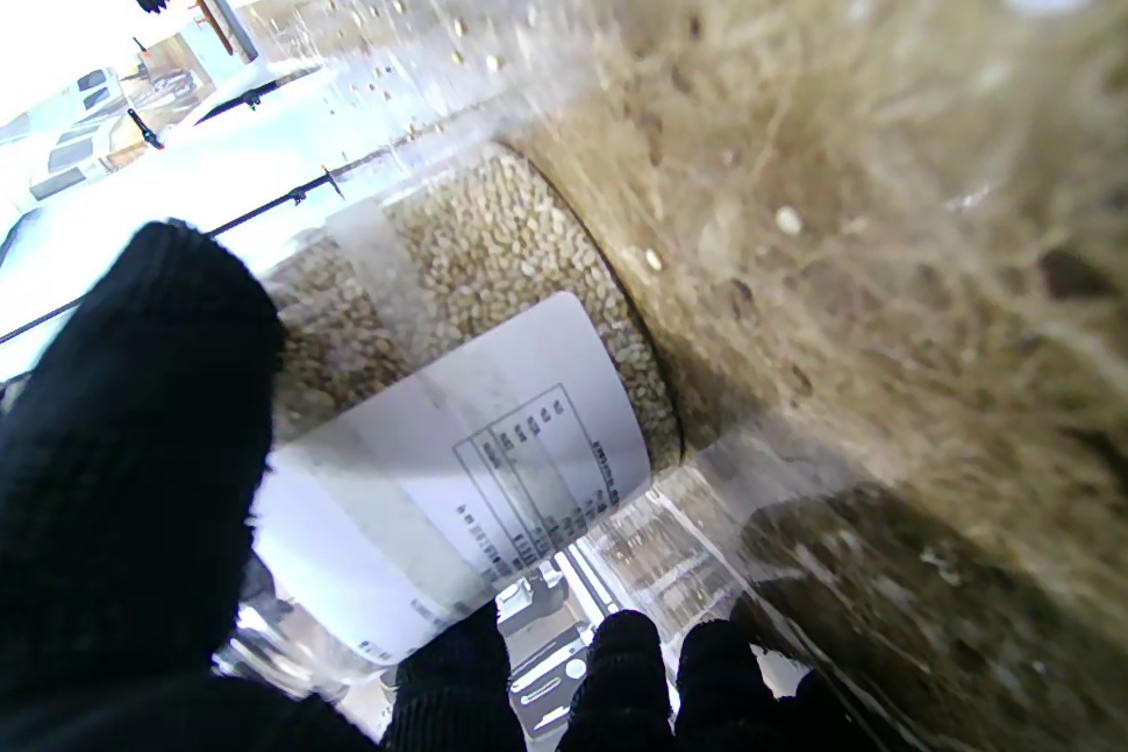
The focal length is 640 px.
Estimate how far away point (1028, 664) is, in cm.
6.7
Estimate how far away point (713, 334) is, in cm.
8.8
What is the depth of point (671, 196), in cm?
7.8
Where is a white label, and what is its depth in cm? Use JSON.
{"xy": [447, 484], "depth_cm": 10.0}
